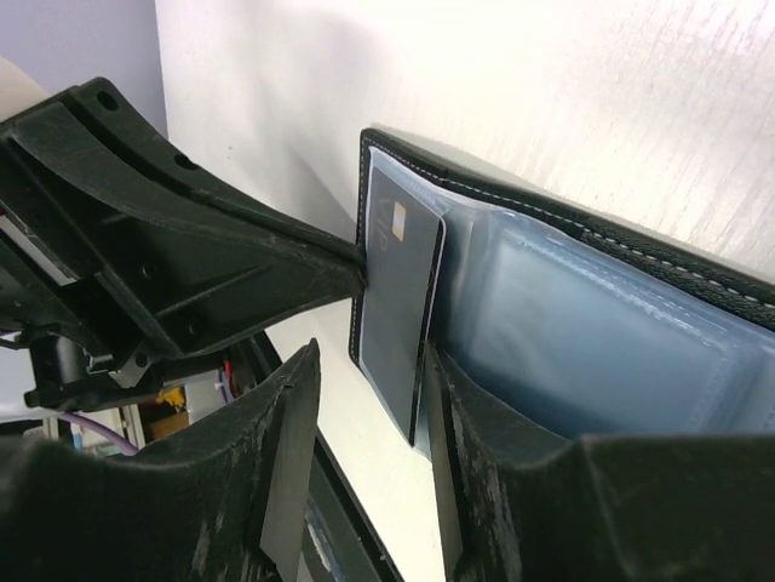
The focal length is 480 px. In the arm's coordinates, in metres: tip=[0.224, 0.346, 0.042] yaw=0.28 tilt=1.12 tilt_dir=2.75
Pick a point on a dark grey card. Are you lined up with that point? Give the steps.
Dark grey card: at (405, 230)
Where the gripper would land if it went straight down: (418, 344)
Offset right in the picture ≈ -0.007 m
Offset up in the picture ≈ 0.036 m
Picture right, in the arm's axes = (cos(yaw), sin(yaw)) = (cos(0.28), sin(0.28)) = (0.961, 0.276)
Picture up, in the arm's axes = (-sin(yaw), cos(yaw)) = (-0.276, 0.961)
Move = offset right · picture right + offset up · picture up = -0.007 · (0.961, 0.276) + 0.036 · (-0.276, 0.961) = (-0.017, 0.033) m
New position = tip + move = (0.224, 0.346) + (-0.017, 0.033) = (0.207, 0.379) m
Length of the move = √((-0.017)² + 0.033²) = 0.037 m
Lined up (within 0.02 m)? 0.037 ≥ 0.02, so no
